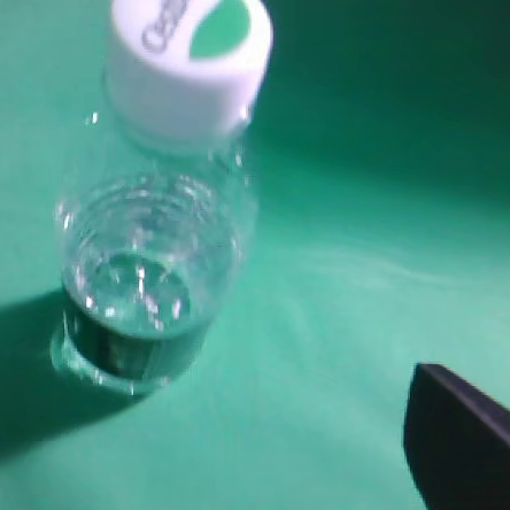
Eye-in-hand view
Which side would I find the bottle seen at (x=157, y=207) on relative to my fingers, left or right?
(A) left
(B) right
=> (A)
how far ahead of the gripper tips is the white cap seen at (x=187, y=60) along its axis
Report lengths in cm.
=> 1.3 cm.
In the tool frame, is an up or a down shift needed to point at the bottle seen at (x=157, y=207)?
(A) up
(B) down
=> (A)
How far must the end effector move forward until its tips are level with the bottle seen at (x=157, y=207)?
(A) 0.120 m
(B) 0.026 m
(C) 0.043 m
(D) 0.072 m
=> (C)
